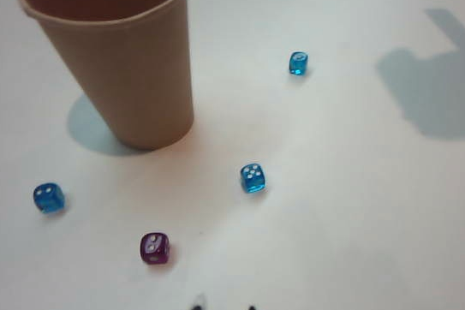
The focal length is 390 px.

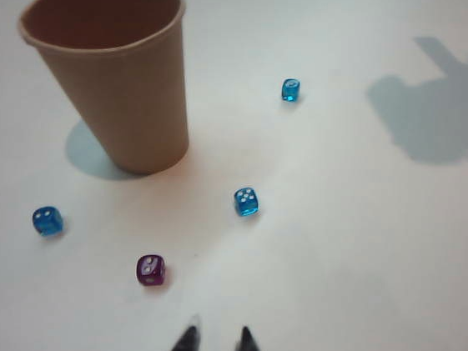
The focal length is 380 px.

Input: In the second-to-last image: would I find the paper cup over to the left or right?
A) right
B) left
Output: B
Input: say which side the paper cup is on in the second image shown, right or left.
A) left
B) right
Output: A
